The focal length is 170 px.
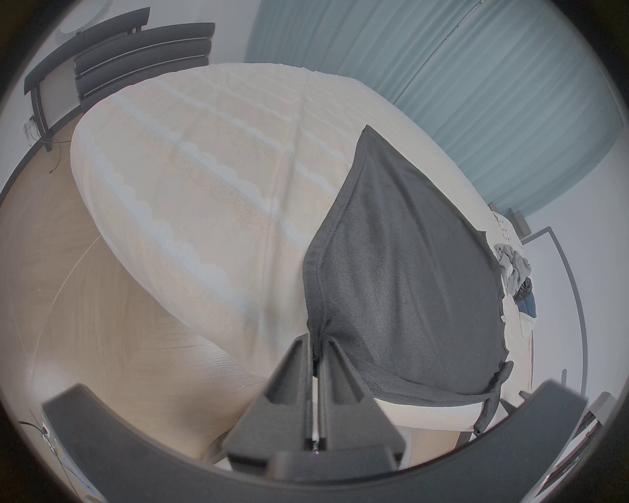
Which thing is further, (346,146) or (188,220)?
(346,146)

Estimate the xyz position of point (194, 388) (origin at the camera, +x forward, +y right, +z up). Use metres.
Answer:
(0.329, -0.331, -0.378)

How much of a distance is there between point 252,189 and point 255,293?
0.093 metres

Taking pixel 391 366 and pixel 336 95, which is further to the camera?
pixel 336 95

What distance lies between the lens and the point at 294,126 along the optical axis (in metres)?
0.211

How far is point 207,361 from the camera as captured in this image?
37.8 centimetres

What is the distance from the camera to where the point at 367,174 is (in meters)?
0.227

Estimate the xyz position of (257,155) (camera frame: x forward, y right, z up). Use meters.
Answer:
(0.163, -0.061, 0.103)

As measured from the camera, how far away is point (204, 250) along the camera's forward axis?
111mm

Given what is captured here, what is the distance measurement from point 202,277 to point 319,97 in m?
0.461

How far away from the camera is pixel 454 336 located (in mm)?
183

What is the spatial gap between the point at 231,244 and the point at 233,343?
0.073m

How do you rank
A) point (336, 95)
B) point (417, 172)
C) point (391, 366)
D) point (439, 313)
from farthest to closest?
1. point (336, 95)
2. point (417, 172)
3. point (439, 313)
4. point (391, 366)

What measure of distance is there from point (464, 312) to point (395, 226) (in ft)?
0.643

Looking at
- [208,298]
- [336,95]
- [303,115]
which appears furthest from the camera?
[336,95]

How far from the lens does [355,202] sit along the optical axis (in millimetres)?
189

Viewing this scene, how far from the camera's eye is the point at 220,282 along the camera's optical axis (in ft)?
0.361

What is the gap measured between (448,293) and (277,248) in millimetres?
250

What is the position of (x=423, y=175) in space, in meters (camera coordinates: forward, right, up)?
(0.330, 0.252, 0.175)

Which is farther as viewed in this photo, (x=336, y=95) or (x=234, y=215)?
(x=336, y=95)

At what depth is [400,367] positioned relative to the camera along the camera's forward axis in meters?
0.131

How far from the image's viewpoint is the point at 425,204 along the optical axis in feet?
0.903

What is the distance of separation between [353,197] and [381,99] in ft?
3.546
